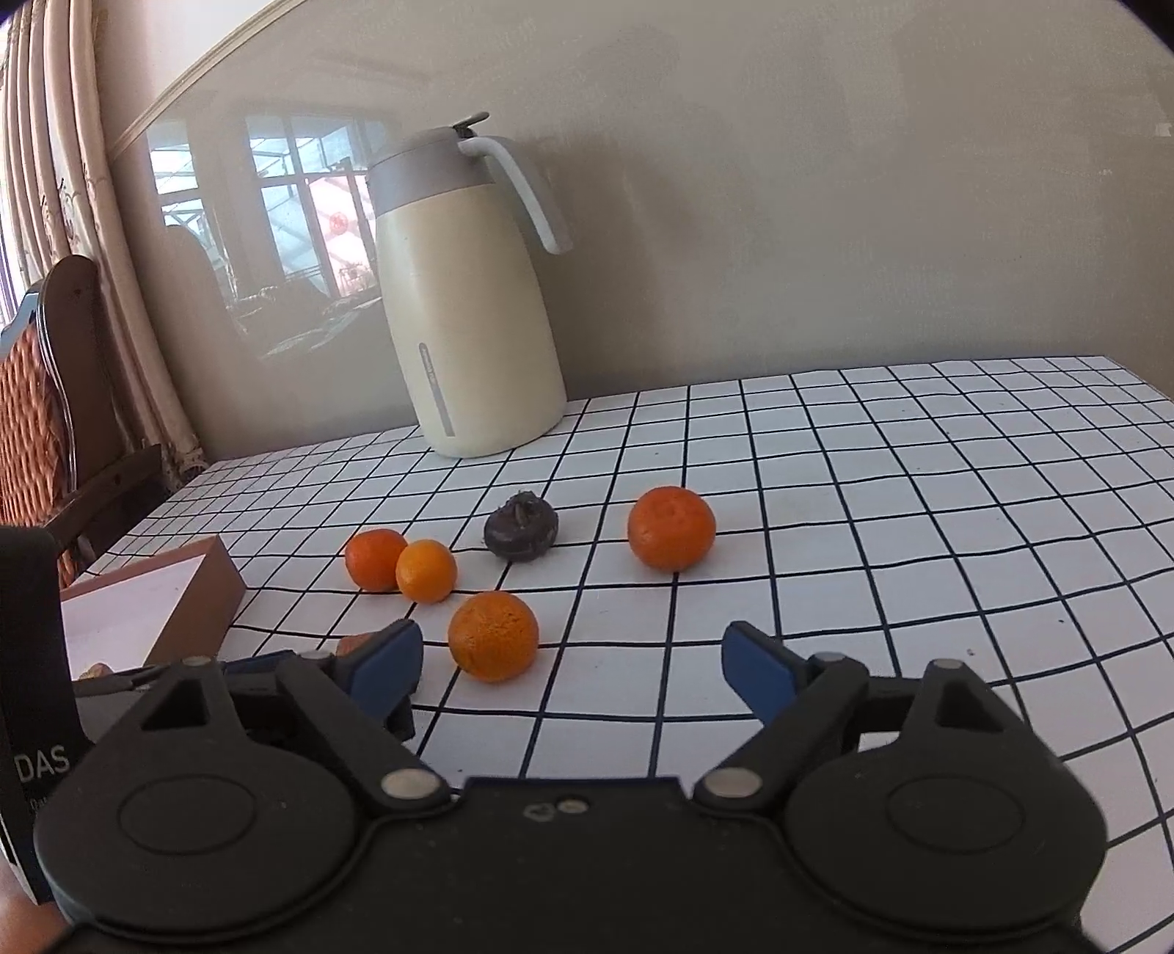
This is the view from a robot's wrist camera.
**Would the orange @ (495,627) make it through a 2 inches-wide passage?**
Yes.

**Looking at the picture, what's the actual width of the dark fruit @ (523,528)? Answer in inches.**
Roughly 1.6 inches.

**When you look at this photo, can you tell me which of the two, the dark fruit @ (523,528) or the orange @ (495,627), is positioned farther away from the camera that took it?**
The dark fruit.

